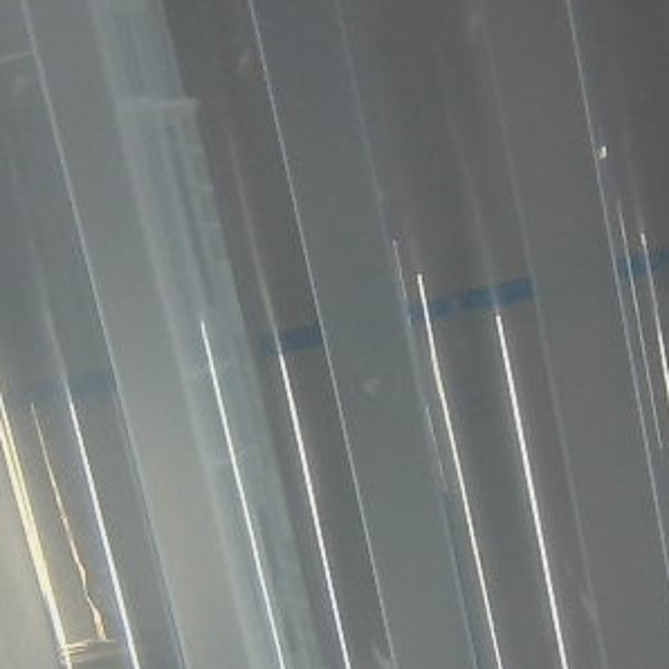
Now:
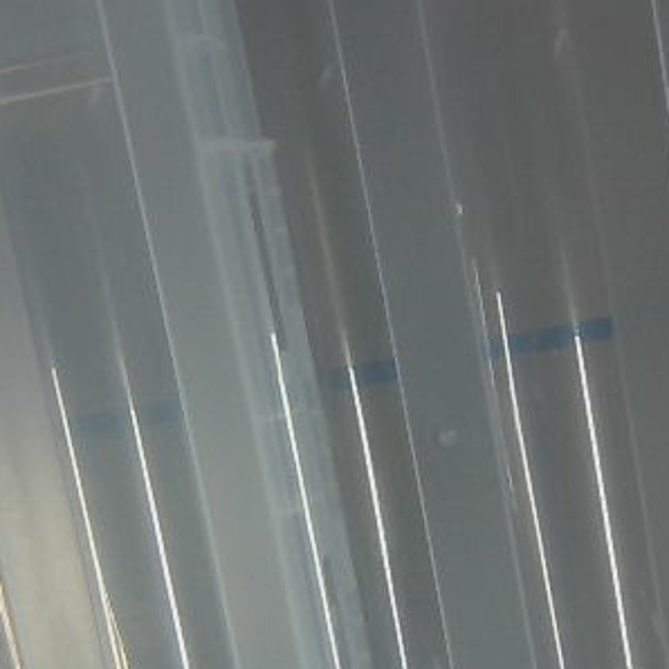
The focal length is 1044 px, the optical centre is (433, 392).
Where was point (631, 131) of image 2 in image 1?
[545, 95]
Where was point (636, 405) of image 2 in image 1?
[558, 360]
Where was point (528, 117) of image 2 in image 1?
[445, 84]
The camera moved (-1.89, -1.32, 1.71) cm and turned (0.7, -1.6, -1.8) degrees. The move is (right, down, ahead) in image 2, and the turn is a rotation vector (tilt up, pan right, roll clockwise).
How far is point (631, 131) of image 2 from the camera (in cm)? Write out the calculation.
Same point in image 1: (545, 95)
Lens distortion: small
Without the rotation = (545, 95) rotated by (-0.7, 1.6, 1.8) degrees = (583, 112)
Shift in x = 583 - 631 = -48 px
Pixels from centre = 583 - 433 = 150 px
Depth = (focal length * move right - pixels from centre * move ahead) / shift = (1044 * (-1.89) - 150 * 1.71) / (-48) = (-1973.16 - 256.5) / (-48) = -2229.66 / (-48) = 46.5 cm
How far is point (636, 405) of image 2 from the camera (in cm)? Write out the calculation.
Same point in image 1: (558, 360)
Lens distortion: small
Without the rotation = (558, 360) rotated by (-0.7, 1.6, 1.8) degrees = (588, 377)
Shift in x = 588 - 636 = -48 px
Pixels from centre = 588 - 433 = 155 px
Depth = (focal length * move right - pixels from centre * move ahead) / shift = (1044 * (-1.89) - 155 * 1.71) / (-48) = (-1973.16 - 265.05) / (-48) = -2238.21 / (-48) = 46.6 cm
